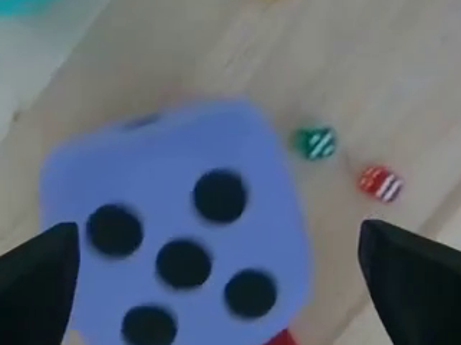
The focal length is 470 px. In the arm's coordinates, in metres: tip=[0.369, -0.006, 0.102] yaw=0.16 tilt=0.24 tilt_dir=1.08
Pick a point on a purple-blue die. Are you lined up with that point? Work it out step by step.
Purple-blue die: at (180, 230)
Going straight down, the gripper lands at: (197, 207)
Error right in the picture ≈ -0.005 m
Error up in the picture ≈ -0.007 m
Picture right, in the arm's axes = (cos(yaw), sin(yaw)) = (cos(0.16), sin(0.16)) = (0.987, 0.159)
Picture up, in the arm's axes = (-sin(yaw), cos(yaw)) = (-0.159, 0.987)
Move = error right × picture right + error up × picture up = -0.005 × (0.987, 0.159) + (-0.007) × (-0.159, 0.987) = (-0.004, -0.008) m
Target = tip + move = (0.369, -0.006) + (-0.004, -0.008) = (0.365, -0.014) m
Length of the move = √((-0.004)² + (-0.008)²) = 0.009 m
Lined up (within 0.02 m)? 0.009 < 0.02, so yes
